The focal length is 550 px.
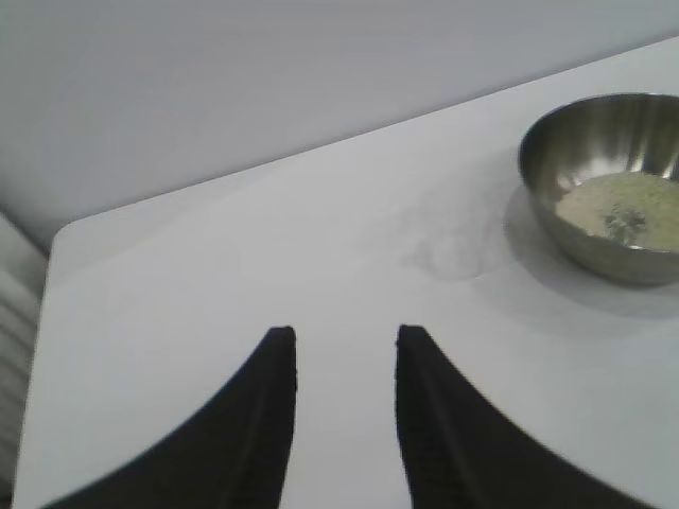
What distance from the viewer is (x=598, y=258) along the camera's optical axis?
1.482 feet

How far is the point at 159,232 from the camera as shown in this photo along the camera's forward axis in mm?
656

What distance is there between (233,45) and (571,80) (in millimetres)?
436

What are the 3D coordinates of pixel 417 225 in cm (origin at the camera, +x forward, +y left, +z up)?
(58.8, -7.7, 1.6)

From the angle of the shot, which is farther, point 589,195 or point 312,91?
point 312,91

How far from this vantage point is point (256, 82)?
644 millimetres

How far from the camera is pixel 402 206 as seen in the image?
611 mm

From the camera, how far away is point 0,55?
555mm

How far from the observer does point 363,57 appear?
2.168 ft

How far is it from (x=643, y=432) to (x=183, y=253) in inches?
18.77

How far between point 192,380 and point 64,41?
365 mm

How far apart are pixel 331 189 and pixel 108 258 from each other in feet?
0.89

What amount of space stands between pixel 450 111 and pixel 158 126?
1.199 feet

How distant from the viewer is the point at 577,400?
43.2cm

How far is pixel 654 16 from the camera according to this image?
0.74 metres

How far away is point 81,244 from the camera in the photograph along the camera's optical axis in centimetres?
66.6

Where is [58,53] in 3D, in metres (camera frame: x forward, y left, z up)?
(0.568, 0.295, 0.192)

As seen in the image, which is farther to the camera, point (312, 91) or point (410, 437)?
point (312, 91)

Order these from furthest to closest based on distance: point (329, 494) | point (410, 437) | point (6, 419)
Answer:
point (6, 419) → point (329, 494) → point (410, 437)

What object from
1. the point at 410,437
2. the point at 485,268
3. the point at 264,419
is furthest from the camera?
the point at 485,268

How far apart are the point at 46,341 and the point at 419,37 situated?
54.1 cm

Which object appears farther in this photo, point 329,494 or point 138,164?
point 138,164

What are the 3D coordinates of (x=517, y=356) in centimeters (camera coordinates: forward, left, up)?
(46.6, -14.5, -9.9)
